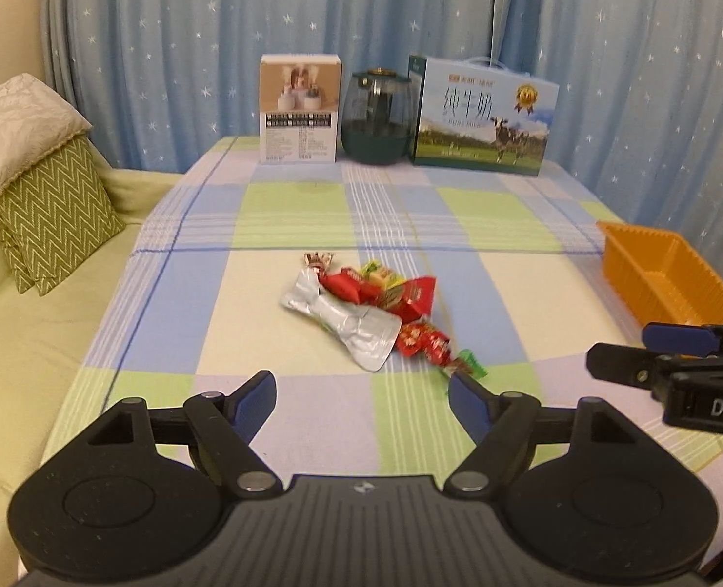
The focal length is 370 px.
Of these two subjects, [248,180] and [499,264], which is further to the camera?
[248,180]

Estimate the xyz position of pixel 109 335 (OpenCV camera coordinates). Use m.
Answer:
(-0.244, 0.042, 0.290)

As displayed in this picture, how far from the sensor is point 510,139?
614mm

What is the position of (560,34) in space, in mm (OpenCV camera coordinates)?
(466, -606, 596)

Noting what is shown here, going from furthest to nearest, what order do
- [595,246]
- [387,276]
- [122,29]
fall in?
1. [122,29]
2. [595,246]
3. [387,276]

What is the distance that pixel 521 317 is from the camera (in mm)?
357

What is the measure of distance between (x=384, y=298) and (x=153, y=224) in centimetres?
33.6

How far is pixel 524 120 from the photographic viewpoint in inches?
23.13

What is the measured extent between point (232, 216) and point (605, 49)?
919mm

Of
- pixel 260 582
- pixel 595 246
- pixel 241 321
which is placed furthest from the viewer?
pixel 595 246

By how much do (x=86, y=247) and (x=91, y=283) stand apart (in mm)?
153

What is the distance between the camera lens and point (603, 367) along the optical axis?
15.3cm

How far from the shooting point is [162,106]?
946 millimetres

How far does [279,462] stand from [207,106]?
102.5 centimetres

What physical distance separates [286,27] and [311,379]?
88.5cm

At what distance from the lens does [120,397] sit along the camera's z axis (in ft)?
0.81

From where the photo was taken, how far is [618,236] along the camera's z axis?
0.41 metres

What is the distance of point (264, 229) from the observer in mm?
439

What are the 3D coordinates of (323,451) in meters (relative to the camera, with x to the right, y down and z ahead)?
(-0.027, 0.111, 0.239)

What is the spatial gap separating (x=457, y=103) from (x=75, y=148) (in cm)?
107.6

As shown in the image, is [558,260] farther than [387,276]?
Yes

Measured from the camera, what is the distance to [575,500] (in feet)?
0.16

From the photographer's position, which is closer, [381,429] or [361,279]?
[381,429]
